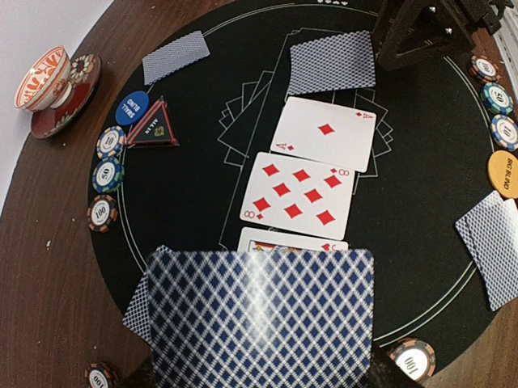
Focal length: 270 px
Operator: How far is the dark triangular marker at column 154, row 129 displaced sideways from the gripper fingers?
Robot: Maybe 0.120 metres to the left.
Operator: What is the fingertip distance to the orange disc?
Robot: Estimated at 0.255 metres.
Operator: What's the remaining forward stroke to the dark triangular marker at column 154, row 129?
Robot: 0.205 metres or so.
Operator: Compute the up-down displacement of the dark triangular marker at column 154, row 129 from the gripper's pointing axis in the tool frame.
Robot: Offset is 0.048 metres up.
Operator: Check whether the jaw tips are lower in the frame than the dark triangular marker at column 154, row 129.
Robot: Yes.
